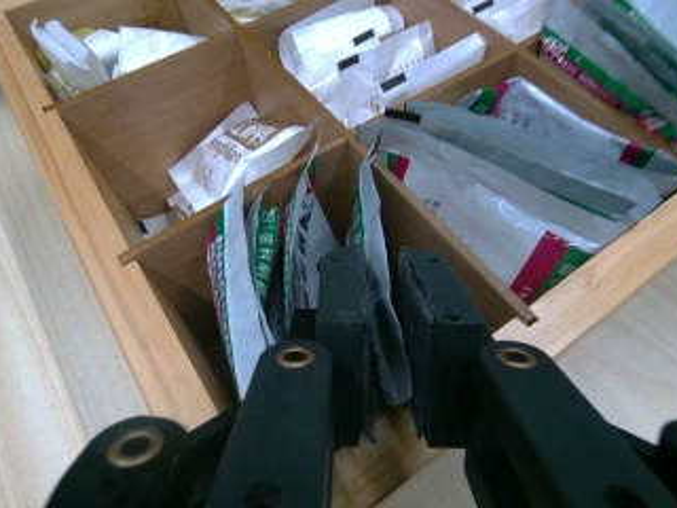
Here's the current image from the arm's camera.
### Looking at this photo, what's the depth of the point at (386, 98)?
14.3 cm.

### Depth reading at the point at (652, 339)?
17.6 cm.

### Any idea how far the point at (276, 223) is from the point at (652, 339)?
15.4 cm.

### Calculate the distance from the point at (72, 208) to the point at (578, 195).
13.6 cm.

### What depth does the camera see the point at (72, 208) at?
12.6 cm.

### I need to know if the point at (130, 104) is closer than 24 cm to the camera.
Yes.

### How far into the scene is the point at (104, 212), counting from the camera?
12.4 cm.

